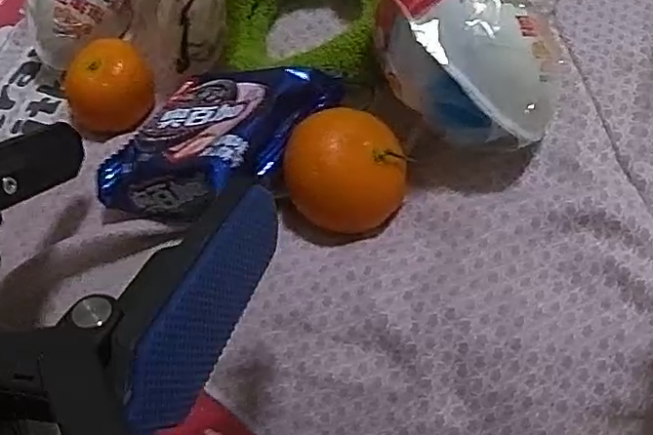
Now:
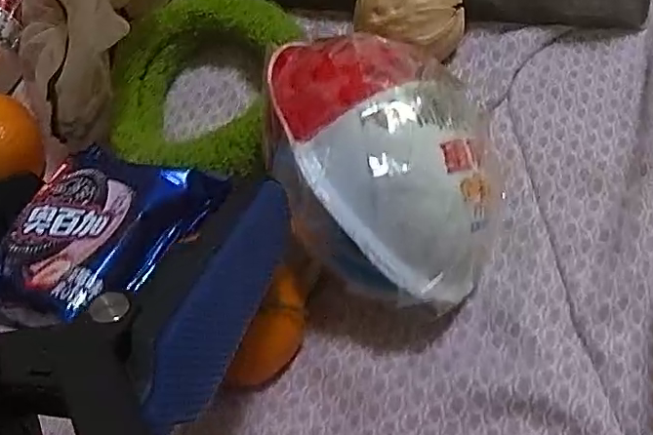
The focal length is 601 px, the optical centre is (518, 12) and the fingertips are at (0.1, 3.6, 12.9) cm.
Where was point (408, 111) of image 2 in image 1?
out of view
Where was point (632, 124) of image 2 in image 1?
[651, 25]
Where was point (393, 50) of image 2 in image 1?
out of view
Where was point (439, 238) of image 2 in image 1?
[518, 83]
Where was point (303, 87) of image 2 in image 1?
out of view
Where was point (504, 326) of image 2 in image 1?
[566, 167]
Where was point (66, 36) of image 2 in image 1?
out of view
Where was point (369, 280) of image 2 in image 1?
[465, 122]
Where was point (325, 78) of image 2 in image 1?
out of view
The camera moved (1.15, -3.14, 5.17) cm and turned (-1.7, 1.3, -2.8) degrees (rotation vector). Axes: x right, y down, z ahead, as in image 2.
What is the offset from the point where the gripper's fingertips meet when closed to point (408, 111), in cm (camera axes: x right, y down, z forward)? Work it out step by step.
In image 1: out of view, so can't triangulate
Depth ≈ 12.1 cm
Right of the camera = (x − centre x) × depth / focal length = (408 − 518) × 12.1 / 601 = -2.2 cm
Down from the camera = (y − centre y) × depth / focal length = (111 − 12) × 12.1 / 601 = 2.0 cm
From the fingertips = (right, down, depth) − fingertips = (-2.2, 2.0, 12.1) − (0.1, 3.6, 12.9) = (-2.3, -1.6, -0.8) cm
Between the fingers? maybe
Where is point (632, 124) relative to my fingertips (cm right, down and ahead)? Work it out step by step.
In image 1: (651, 25)
Lens distortion: small
Without the rotation = (651, 25) rotated by (1.7, -1.3, 2.8) degrees = (636, 13)
Shift in y = 13 − 124 = -111 px
Pixels from centre = 13 − 12 = 1 px
Depth = (focal length × move down − pixels from centre × move ahead) / shift = (601 × (-3.14) − 1 × 5.17) / (-111) = (-1887.14 − 5.17) / (-111) = -1892.31 / (-111) = 17.0 cm
Right of the camera = (x − centre x) × depth / focal length = (632 − 518) × 17.0 / 601 = 3.2 cm
Down from the camera = (y − centre y) × depth / focal length = (124 − 12) × 17.0 / 601 = 3.2 cm
From the fingertips = (right, down, depth) − fingertips = (3.2, 3.2, 17.0) − (0.1, 3.6, 12.9) = (3.1, -0.4, 4.1) cm
Between the fingers? no
